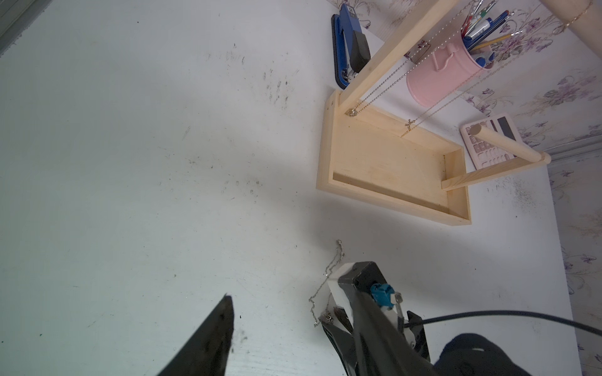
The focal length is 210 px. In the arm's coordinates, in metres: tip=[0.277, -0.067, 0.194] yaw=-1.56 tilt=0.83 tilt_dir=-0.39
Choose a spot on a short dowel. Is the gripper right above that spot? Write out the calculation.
Short dowel: pixel (521, 150)
Spot straight below the gripper: (239, 270)
Offset right in the image: about 0.347 m
Offset up in the image: about 0.142 m
Image right, in the arm's axes = (cos(yaw), sin(yaw)) = (cos(-1.56), sin(-1.56)) = (0.011, -1.000)
Image up, in the arm's axes = (-sin(yaw), cos(yaw)) = (1.000, 0.011)
Move = offset right * image right + offset up * image up = 0.347 * (0.011, -1.000) + 0.142 * (1.000, 0.011) = (0.146, -0.345) m
New position = tip + move = (0.277, -0.067) + (0.146, -0.345) = (0.423, -0.412) m
Distance to move = sqrt(0.146^2 + (-0.345)^2) = 0.375 m
Lined up (within 0.02 m)? 0.375 >= 0.02, so no
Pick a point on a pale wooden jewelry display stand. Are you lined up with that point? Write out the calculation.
Pale wooden jewelry display stand: pixel (406, 174)
Spot straight below the gripper: (239, 270)
Offset right in the image: about 0.297 m
Offset up in the image: about 0.150 m
Image right, in the arm's axes = (cos(yaw), sin(yaw)) = (cos(-1.56), sin(-1.56)) = (0.011, -1.000)
Image up, in the arm's axes = (-sin(yaw), cos(yaw)) = (1.000, 0.011)
Move = offset right * image right + offset up * image up = 0.297 * (0.011, -1.000) + 0.150 * (1.000, 0.011) = (0.153, -0.295) m
New position = tip + move = (0.277, -0.067) + (0.153, -0.295) = (0.430, -0.362) m
Distance to move = sqrt(0.153^2 + (-0.295)^2) = 0.332 m
Lined up (within 0.02 m)? 0.332 >= 0.02, so no
